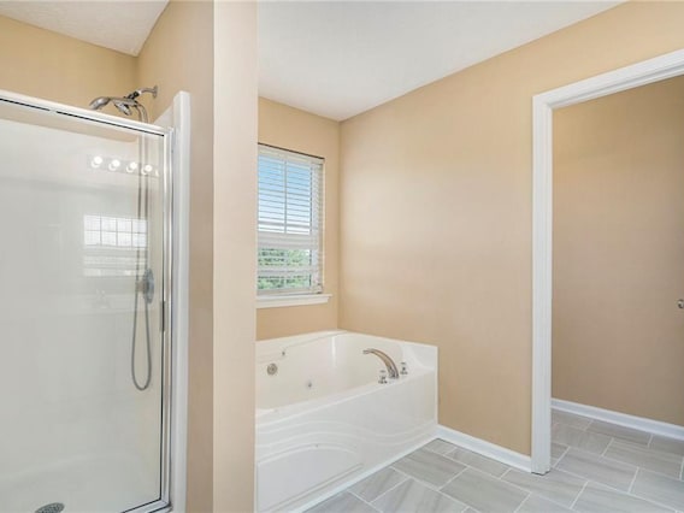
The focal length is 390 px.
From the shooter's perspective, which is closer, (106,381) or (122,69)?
(106,381)

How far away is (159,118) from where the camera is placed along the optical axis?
191cm

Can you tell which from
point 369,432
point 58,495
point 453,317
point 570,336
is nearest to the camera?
point 58,495

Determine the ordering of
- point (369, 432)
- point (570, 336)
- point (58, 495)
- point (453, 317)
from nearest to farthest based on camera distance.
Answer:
point (58, 495), point (369, 432), point (453, 317), point (570, 336)

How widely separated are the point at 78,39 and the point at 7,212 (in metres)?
1.21

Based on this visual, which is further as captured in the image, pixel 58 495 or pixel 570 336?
pixel 570 336

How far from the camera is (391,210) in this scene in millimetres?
3072

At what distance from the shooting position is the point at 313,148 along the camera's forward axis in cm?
333

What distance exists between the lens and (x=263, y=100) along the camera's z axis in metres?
2.97

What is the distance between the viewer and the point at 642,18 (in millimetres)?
1883

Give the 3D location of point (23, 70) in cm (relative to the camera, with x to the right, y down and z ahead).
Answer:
(-175, -102, 207)

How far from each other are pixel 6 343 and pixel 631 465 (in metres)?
3.32

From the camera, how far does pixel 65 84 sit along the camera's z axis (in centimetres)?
220

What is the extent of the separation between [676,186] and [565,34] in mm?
1347

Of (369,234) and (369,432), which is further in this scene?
(369,234)

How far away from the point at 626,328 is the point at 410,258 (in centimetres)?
161

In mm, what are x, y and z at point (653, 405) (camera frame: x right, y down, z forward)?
(2117, 1013, 2743)

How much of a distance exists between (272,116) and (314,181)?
648 mm

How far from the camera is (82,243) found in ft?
5.70

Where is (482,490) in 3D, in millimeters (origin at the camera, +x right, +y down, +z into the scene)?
(716, 1200, 2029)

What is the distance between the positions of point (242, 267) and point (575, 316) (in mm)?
2746

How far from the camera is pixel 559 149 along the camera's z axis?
319 cm

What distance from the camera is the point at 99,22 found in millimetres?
2063
